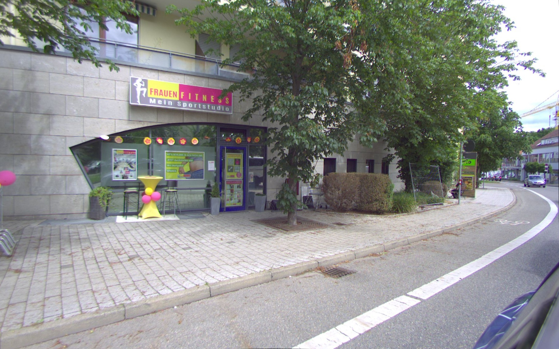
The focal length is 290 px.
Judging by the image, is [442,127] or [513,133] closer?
[442,127]

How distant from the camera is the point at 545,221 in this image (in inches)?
378

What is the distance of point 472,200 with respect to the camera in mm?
16310

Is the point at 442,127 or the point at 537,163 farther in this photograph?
the point at 537,163

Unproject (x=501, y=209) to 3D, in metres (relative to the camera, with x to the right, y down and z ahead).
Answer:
(9.66, 1.58, 12.38)

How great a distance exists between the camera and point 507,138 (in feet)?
96.3

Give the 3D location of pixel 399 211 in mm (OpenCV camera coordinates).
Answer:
(4800, 1525, 11260)

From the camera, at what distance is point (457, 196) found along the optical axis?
61.2 ft

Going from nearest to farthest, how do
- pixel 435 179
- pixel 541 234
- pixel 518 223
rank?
pixel 541 234 < pixel 518 223 < pixel 435 179

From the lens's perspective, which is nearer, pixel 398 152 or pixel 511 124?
pixel 398 152

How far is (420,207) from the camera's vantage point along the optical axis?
11818 millimetres

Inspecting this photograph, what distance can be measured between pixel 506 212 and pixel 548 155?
75.8 metres

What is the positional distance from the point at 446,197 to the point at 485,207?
15.2 feet

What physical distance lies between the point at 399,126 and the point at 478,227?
5588 millimetres

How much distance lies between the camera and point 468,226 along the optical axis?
29.0 ft

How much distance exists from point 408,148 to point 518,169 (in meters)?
85.5

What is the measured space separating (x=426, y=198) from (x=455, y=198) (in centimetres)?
580

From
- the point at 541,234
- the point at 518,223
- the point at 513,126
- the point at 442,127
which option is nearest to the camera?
the point at 541,234

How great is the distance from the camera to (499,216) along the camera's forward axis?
11.0 meters

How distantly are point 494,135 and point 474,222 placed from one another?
25.7 m

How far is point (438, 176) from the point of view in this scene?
666 inches

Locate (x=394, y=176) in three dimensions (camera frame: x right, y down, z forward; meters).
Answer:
(6.58, 0.27, 15.98)

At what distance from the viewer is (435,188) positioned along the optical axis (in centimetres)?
1630
